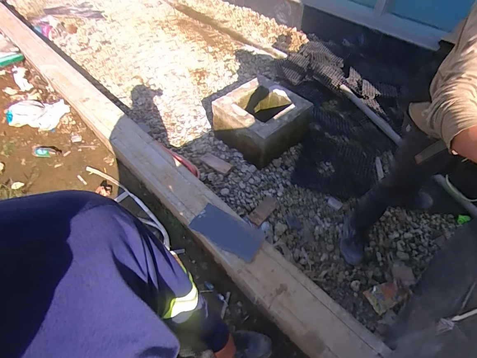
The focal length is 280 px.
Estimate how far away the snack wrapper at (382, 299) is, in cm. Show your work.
Opposite edges: (370, 304), (400, 284)
Real span: about 18.1 cm
Span in pixels = sqrt((400 - 370)^2 + (304 - 284)^2) = 36 px
Depth = focal length * real span / span in pixels = 280 * 18.1 / 36 = 140.8 cm
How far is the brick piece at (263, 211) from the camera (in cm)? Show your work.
Opposite edges: (274, 198), (251, 223)
Real span: about 20.5 cm
Span in pixels = sqrt((274 - 251)^2 + (223 - 198)^2) = 34 px
Depth = focal length * real span / span in pixels = 280 * 20.5 / 34 = 168.8 cm
